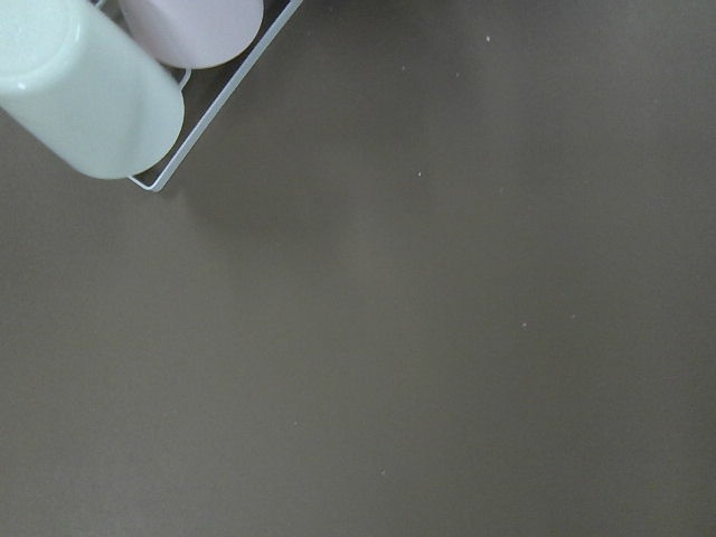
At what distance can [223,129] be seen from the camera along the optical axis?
1.215 ft

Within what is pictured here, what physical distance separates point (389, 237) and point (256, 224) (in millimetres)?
96

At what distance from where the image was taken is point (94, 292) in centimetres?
37.1

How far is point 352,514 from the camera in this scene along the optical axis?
15.08 inches

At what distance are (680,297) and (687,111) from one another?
0.448 feet

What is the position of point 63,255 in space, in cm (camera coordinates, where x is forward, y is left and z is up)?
(36.9, 21.0, 1.1)

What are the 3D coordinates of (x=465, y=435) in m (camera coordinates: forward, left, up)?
(0.384, -0.079, -0.121)

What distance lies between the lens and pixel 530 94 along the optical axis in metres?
0.376

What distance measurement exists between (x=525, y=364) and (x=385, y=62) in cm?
24.1

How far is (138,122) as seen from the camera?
0.257 m

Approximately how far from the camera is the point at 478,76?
37.4cm

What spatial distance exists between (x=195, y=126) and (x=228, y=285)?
0.115 meters

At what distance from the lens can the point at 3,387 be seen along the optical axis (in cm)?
37.1

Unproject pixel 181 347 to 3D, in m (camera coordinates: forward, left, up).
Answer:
(0.374, 0.127, -0.055)

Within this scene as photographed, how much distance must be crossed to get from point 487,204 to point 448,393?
0.463 feet

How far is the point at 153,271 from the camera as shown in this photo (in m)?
0.372

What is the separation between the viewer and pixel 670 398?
1.270 ft

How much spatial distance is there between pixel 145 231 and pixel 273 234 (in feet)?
0.297
